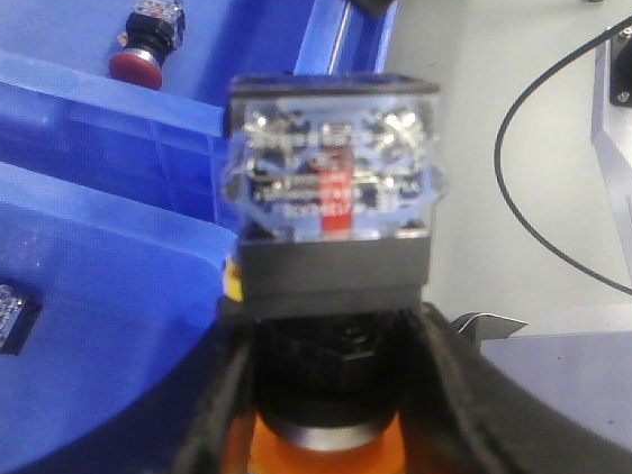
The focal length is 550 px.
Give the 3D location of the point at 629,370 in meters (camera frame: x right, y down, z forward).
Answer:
(0.336, 0.142, 0.597)

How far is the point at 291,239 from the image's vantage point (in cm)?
9.9

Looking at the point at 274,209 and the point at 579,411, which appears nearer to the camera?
the point at 274,209

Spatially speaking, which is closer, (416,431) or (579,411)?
(416,431)

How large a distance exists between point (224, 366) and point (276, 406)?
0.086ft

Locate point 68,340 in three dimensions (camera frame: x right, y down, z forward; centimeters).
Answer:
(-15.2, 6.4, 34.7)

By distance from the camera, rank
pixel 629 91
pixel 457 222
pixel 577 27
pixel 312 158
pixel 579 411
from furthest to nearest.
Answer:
pixel 577 27, pixel 457 222, pixel 579 411, pixel 629 91, pixel 312 158

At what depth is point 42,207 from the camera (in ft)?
0.701

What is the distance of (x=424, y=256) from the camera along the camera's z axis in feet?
0.340

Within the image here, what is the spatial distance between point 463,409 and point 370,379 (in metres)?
0.033

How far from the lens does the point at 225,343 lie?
102 millimetres

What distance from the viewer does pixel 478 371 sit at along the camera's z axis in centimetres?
9.3

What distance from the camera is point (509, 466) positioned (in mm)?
67

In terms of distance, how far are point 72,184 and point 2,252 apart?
9.0cm

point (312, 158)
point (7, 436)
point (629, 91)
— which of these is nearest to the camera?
point (312, 158)

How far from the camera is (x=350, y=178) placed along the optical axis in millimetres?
94

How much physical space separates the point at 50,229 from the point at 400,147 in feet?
0.614

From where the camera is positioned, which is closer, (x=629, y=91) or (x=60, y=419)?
(x=60, y=419)

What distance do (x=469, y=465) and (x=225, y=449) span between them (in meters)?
0.034

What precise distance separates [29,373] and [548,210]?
1167 mm

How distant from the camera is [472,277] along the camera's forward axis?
1.159 meters

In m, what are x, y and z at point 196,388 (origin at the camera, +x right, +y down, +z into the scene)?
(-0.018, 0.023, 0.085)

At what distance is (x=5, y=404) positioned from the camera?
332mm
